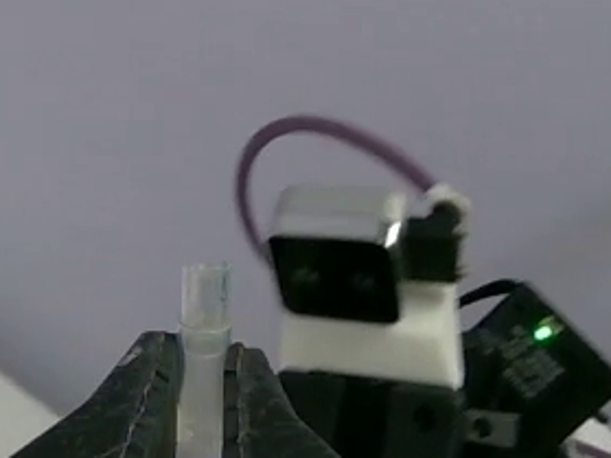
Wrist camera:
<question>2 m: is point (331,136) farther than that from the camera? (Y/N)</question>
<answer>N</answer>
<question>Tell me the distance from the viewpoint to point (513,156).</question>
<answer>0.691 m</answer>
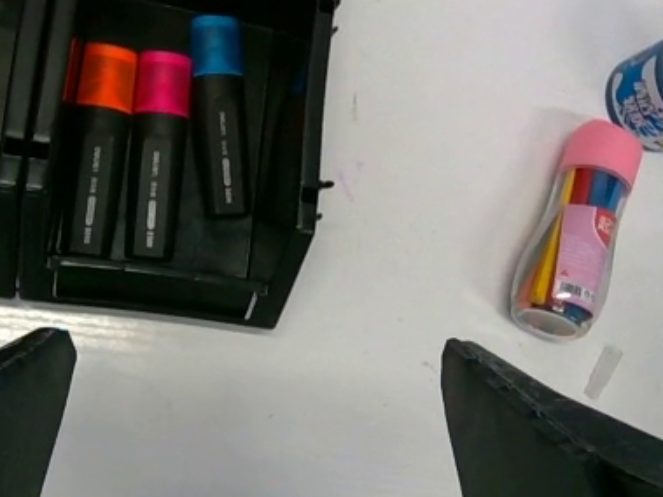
<question>0.5 m: is point (81,195) farther than that from the camera? (Y/N)</question>
<answer>N</answer>
<question>Tell me the distance from the viewpoint to point (298,319).</question>
<answer>0.369 m</answer>
